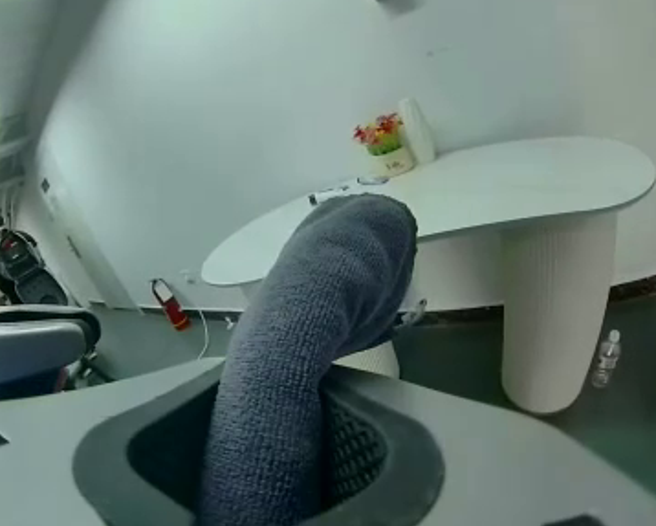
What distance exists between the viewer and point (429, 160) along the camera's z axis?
2.808 ft

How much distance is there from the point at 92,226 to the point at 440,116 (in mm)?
2976

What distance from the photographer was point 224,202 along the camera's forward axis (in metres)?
1.343

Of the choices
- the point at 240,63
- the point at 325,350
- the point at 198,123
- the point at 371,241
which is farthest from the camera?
the point at 198,123

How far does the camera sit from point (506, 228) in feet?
1.515

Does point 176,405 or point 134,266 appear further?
point 134,266

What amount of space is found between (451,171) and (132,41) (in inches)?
62.71

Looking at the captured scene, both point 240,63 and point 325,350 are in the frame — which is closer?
point 325,350

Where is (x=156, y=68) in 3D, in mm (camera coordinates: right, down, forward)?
(-811, -958, 992)

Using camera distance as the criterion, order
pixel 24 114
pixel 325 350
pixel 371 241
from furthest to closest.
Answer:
pixel 24 114, pixel 371 241, pixel 325 350

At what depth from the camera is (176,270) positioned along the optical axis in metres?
1.873

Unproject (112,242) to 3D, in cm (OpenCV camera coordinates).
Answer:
(-198.7, -14.3, 209.4)

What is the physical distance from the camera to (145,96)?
3.620ft

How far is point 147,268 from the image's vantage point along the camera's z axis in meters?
2.069

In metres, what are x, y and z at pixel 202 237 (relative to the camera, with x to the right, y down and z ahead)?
(-0.754, -0.146, 1.557)

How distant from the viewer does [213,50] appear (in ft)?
2.893

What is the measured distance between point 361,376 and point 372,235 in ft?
0.168

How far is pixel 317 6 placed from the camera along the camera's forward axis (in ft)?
2.328

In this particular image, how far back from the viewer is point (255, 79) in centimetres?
92.3

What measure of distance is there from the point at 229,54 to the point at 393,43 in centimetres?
63.8

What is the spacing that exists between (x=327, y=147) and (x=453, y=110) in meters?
0.463

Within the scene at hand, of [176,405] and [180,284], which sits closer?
[176,405]

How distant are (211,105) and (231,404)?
1.309 metres
